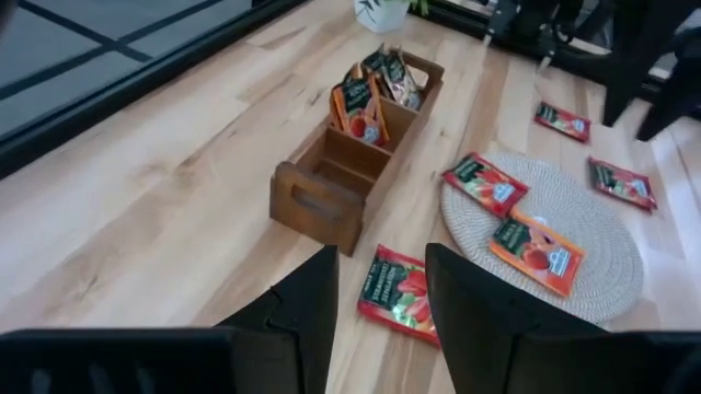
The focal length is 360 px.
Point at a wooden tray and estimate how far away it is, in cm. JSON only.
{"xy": [318, 201], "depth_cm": 26.2}
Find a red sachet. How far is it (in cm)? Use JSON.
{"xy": [475, 176], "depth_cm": 36.2}
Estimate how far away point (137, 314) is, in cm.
23.0
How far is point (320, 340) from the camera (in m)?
0.076
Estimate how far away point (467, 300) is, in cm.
7.6
